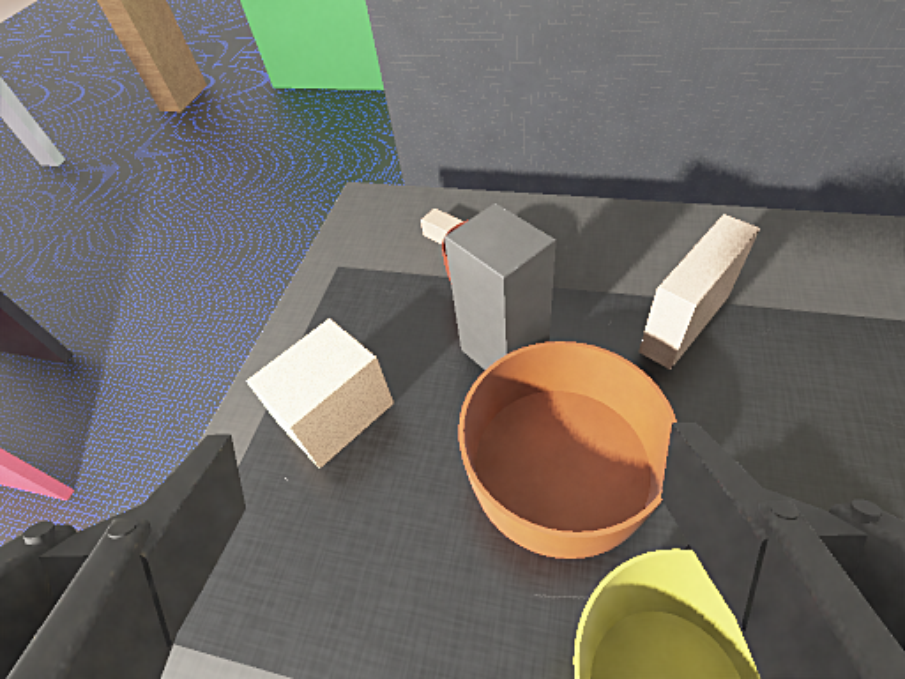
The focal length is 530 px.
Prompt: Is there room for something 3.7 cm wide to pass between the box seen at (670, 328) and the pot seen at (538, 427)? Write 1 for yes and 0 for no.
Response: 1

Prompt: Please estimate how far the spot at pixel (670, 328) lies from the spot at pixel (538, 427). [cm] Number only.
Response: 12.6

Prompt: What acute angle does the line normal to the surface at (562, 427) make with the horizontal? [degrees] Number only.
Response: 90

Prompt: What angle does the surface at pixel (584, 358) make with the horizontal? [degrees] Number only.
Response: 87

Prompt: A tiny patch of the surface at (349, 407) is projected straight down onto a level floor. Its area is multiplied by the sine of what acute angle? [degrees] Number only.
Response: 0

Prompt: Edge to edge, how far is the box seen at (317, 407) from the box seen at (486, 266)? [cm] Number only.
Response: 7.7

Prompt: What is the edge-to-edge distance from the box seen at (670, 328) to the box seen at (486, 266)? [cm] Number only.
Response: 7.6

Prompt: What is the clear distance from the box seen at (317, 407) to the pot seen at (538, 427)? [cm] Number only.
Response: 7.3

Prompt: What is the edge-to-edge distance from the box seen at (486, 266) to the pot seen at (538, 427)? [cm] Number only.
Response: 0.6

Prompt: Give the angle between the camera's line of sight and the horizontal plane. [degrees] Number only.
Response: 52

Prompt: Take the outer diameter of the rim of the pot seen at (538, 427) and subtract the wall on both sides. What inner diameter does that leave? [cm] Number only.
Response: 13.6

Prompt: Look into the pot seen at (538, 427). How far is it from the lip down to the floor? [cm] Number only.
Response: 5.7

